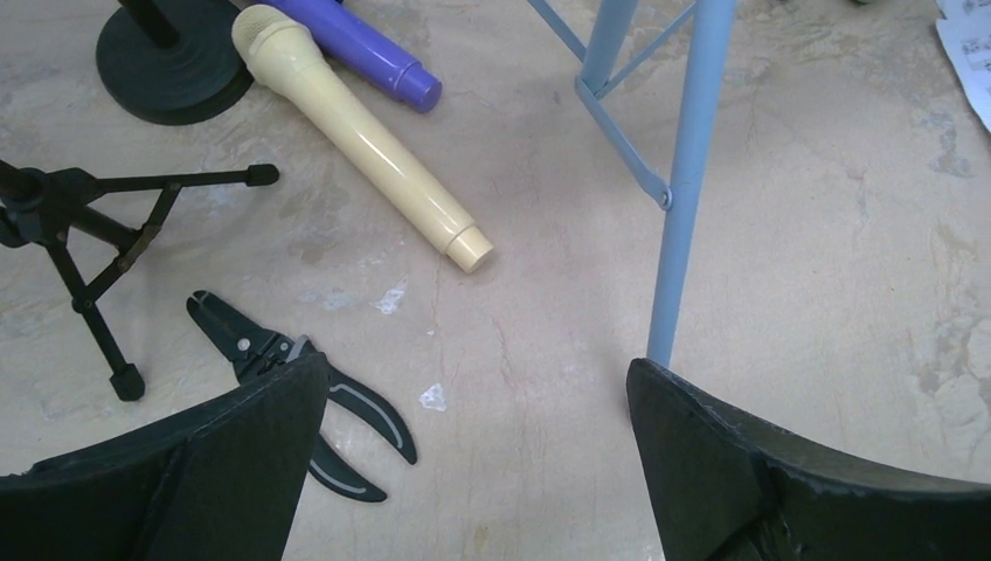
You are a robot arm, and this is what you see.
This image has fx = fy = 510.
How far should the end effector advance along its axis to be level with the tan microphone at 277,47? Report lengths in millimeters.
254 mm.
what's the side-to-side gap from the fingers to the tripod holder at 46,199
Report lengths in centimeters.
Left: 21.6 cm.
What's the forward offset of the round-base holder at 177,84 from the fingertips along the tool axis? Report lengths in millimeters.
256 mm.
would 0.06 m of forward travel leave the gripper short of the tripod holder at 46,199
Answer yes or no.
Yes.
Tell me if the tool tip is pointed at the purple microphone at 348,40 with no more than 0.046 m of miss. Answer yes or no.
No.
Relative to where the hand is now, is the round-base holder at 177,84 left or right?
Left.
